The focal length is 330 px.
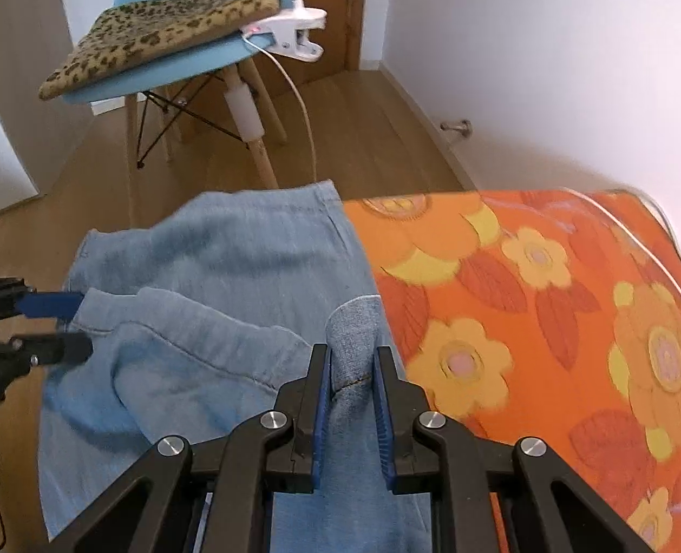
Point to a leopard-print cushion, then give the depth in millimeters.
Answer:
(167, 33), 295 millimeters

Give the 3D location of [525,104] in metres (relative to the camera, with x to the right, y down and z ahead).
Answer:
(0.357, -0.333, 0.513)

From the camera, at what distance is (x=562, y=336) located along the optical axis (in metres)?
0.187

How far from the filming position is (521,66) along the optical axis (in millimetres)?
489

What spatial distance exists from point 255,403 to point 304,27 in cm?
40.5

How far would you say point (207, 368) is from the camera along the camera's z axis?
5.71 inches

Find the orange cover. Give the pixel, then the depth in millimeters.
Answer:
[562, 309], 200 millimeters

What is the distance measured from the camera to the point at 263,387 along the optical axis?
149mm

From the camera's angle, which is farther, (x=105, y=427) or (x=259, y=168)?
(x=259, y=168)

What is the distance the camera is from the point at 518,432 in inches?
5.95

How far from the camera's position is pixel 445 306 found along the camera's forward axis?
0.201 m

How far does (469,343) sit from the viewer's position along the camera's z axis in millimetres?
185

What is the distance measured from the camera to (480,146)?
707mm

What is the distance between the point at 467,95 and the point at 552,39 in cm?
33.3

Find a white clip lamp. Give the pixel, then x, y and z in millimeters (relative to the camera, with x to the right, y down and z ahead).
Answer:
(291, 33), at (-62, -301, 333)

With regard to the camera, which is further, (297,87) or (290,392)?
(297,87)

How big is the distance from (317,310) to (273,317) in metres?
0.024

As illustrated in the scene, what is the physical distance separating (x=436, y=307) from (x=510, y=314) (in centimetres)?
5.2

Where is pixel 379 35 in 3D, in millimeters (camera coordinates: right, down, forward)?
(164, -1031, 1158)

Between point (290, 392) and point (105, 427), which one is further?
point (105, 427)

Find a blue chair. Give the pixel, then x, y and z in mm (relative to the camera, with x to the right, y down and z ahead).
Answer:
(194, 60), at (-188, -274, 332)
